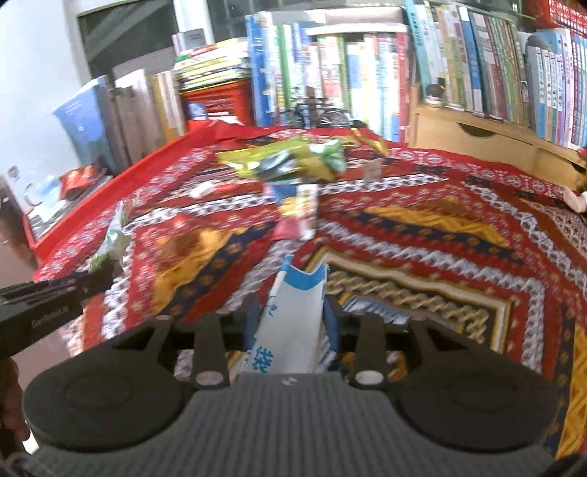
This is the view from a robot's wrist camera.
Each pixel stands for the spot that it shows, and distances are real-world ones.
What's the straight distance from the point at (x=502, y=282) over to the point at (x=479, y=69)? about 40.5 cm
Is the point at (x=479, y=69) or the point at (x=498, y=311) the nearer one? the point at (x=498, y=311)
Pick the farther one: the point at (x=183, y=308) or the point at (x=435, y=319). the point at (x=183, y=308)
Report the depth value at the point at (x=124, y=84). about 54.0 cm
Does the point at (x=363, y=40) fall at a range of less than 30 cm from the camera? no
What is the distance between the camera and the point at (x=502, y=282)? about 23.1 cm
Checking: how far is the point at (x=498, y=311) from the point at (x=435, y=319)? about 7.5 cm
